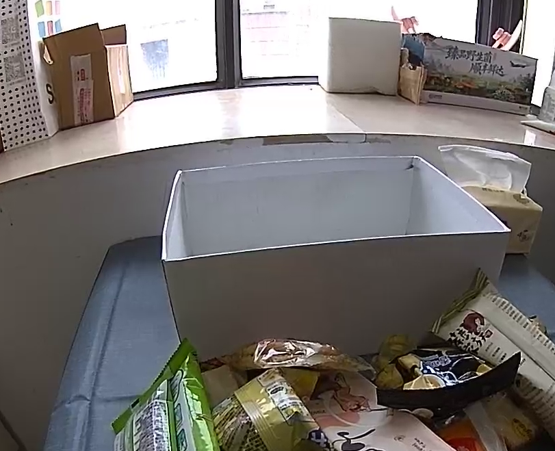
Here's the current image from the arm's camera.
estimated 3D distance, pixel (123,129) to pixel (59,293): 11.6 inches
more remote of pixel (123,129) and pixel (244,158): Pixel (123,129)
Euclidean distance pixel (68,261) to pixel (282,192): 13.7 inches
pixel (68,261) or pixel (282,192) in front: Pixel (282,192)
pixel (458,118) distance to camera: 28.8 inches
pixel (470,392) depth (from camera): 9.1 inches
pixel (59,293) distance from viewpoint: 24.1 inches
